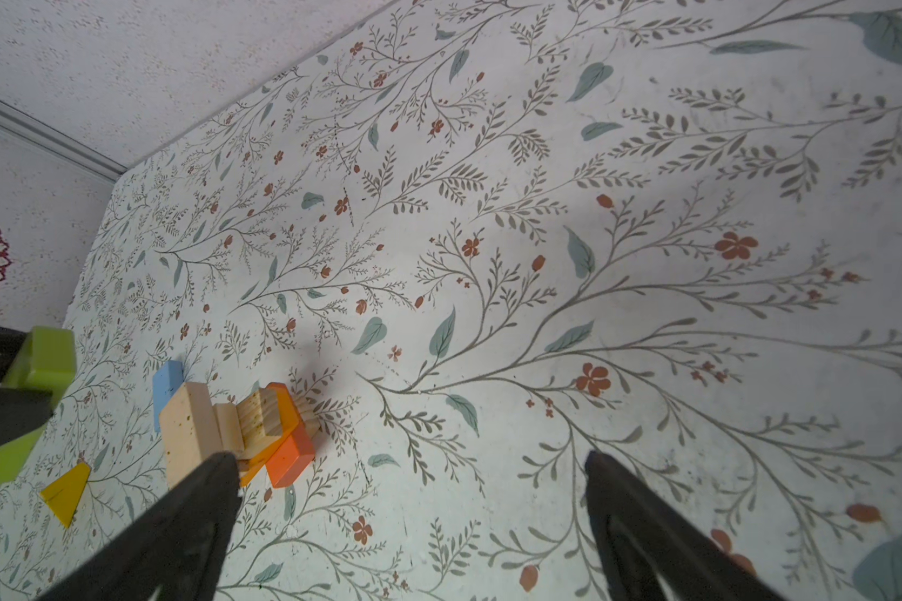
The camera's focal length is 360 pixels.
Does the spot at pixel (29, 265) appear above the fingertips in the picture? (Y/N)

Y.

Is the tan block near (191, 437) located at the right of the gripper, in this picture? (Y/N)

N.

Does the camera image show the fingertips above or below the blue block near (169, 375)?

Below.

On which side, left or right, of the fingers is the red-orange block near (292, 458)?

Left.

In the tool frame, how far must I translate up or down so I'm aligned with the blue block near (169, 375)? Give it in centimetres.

Down: 17 centimetres.

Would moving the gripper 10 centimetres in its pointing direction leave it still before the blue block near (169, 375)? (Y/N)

Y.

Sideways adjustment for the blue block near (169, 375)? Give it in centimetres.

Left: 25 centimetres.

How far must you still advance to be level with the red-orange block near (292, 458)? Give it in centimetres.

Roughly 10 centimetres.

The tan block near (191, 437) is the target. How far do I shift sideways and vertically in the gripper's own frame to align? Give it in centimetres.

Left: 12 centimetres, then down: 8 centimetres.

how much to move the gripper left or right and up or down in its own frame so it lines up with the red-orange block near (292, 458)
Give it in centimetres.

Left: 8 centimetres, then down: 12 centimetres.

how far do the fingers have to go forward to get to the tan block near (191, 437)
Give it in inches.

Roughly 3 inches.

